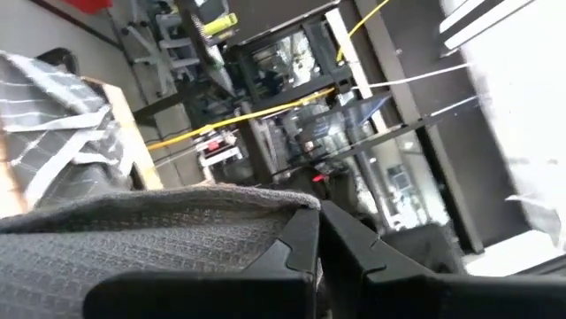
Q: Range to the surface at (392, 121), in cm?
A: The depth is 327.6 centimetres.
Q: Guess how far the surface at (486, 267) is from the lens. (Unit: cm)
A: 299.1 centimetres.
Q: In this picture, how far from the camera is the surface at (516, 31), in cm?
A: Estimated at 262.7 centimetres.
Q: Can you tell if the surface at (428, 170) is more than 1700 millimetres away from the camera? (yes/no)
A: yes
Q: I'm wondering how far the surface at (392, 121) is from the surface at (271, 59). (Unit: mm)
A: My estimate is 1590 millimetres.
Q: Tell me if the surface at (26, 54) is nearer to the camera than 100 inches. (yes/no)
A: yes
